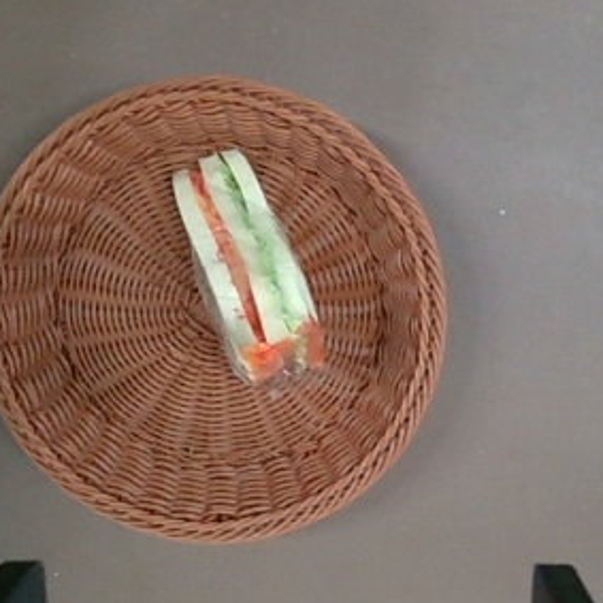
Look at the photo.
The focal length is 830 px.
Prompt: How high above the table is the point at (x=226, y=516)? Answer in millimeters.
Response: 44 millimetres

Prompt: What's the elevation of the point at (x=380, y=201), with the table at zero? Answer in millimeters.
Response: 50 millimetres

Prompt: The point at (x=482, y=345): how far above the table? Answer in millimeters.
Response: 0 millimetres

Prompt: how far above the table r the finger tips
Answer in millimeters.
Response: 408 millimetres

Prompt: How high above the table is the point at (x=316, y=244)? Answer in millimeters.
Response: 16 millimetres

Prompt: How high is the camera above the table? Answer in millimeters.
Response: 562 millimetres

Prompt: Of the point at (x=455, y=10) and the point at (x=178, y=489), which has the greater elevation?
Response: The point at (x=178, y=489)

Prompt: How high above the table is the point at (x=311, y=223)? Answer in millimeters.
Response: 16 millimetres

